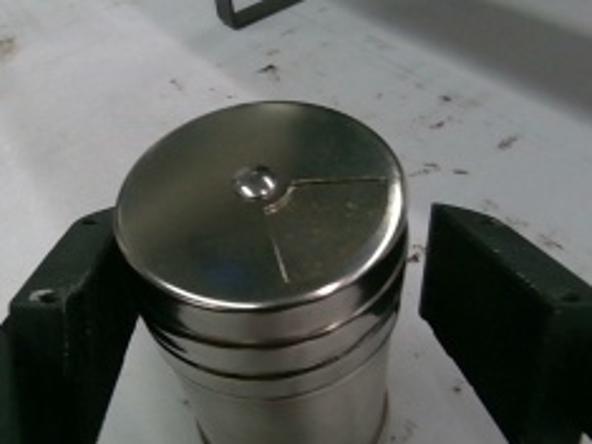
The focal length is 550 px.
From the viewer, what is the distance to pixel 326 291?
0.215 ft

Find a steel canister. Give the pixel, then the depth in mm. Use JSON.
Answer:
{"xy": [260, 291], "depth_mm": 66}

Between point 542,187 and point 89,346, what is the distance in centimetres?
15.5

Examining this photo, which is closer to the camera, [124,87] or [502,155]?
[502,155]

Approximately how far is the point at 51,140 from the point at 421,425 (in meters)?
0.18

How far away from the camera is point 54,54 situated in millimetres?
269

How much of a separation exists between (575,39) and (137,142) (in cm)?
18.6

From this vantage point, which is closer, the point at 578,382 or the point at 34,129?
the point at 578,382

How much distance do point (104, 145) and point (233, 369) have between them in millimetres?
166

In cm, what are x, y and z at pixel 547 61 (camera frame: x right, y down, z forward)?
(10.0, -6.4, 23.0)

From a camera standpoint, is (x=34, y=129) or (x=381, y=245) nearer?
(x=381, y=245)

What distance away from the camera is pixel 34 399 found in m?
0.07

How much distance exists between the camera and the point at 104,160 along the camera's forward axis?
0.21m

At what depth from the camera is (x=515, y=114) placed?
0.21 metres

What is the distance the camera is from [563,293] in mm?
74

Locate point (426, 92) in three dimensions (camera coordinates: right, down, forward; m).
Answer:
(0.051, -0.051, 0.222)

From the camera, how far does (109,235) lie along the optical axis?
3.31 inches

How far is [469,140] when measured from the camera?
0.658 ft
